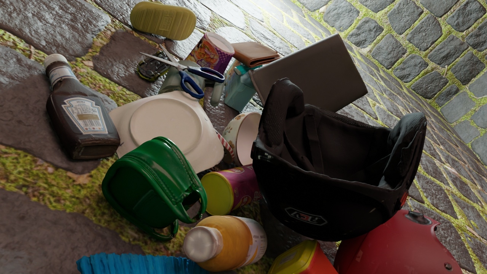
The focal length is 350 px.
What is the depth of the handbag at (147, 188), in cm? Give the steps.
Edge pixels: (119, 158), (174, 237)
True size ≈ 12.2 cm
Size in pixels = √((174 − 119)² + (237 − 158)²) = 96 px
Distance = focal length × true size ÷ size in pixels = 350 × 12.2 ÷ 96 = 44.5 cm
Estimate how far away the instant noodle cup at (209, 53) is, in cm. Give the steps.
Edge pixels: (196, 44), (229, 62)
True size ≈ 9.3 cm
Size in pixels = √((229 − 196)² + (62 − 44)²) = 38 px
Distance = focal length × true size ÷ size in pixels = 350 × 9.3 ÷ 38 = 85.7 cm
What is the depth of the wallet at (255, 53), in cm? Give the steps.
Edge pixels: (233, 57), (277, 52)
True size ≈ 11.3 cm
Size in pixels = √((277 − 233)² + (57 − 52)²) = 44 px
Distance = focal length × true size ÷ size in pixels = 350 × 11.3 ÷ 44 = 89.9 cm
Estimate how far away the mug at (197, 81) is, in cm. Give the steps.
Edge pixels: (165, 75), (223, 89)
True size ≈ 11.8 cm
Size in pixels = √((223 − 165)² + (89 − 75)²) = 60 px
Distance = focal length × true size ÷ size in pixels = 350 × 11.8 ÷ 60 = 68.8 cm
